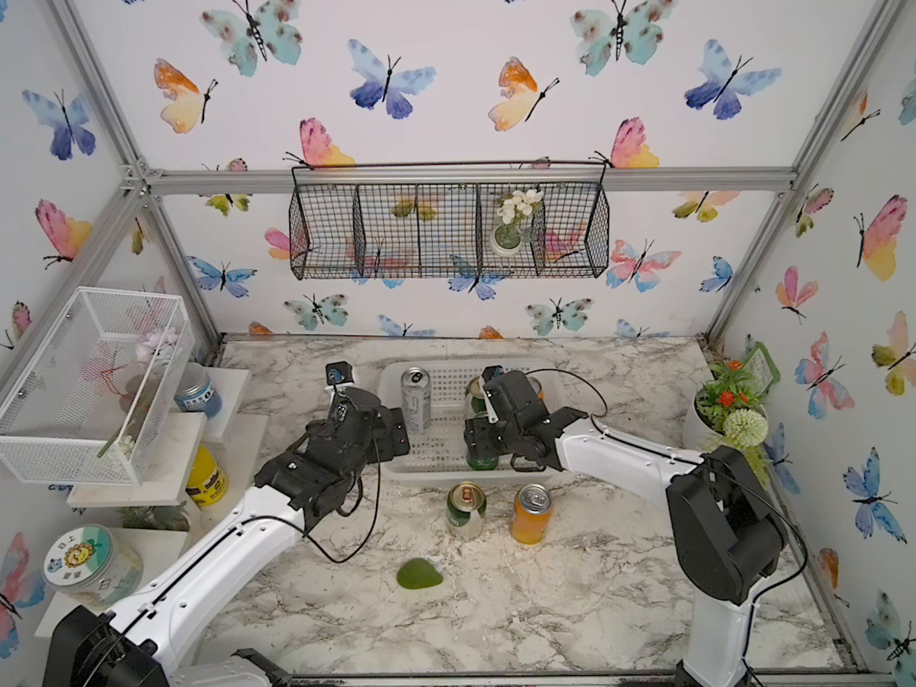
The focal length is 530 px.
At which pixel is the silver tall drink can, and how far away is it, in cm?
(416, 381), 95.9 cm
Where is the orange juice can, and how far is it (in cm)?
(532, 504), 84.5 cm
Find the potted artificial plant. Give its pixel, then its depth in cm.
(732, 411), 91.0 cm
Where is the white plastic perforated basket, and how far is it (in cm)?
(437, 453), 102.9 cm
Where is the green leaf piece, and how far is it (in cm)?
(413, 574), 86.9 cm
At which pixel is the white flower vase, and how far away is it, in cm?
(507, 235), 97.2 cm
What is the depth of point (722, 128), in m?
0.905
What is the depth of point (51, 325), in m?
0.693
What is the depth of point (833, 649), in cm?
80.9
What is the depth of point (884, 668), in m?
0.794
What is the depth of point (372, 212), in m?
0.986
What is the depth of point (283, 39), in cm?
80.5
